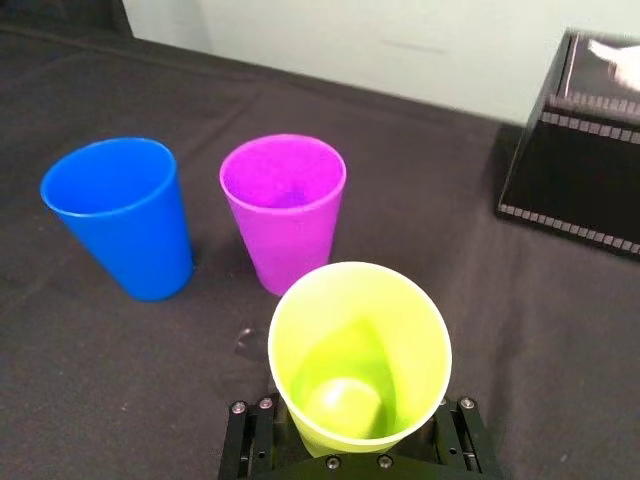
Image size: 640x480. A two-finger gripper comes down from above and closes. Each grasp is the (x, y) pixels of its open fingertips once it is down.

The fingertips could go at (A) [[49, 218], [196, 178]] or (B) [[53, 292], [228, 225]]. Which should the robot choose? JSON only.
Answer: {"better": "A", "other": "slips"}

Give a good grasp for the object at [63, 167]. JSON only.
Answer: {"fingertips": [[48, 247], [203, 189]]}

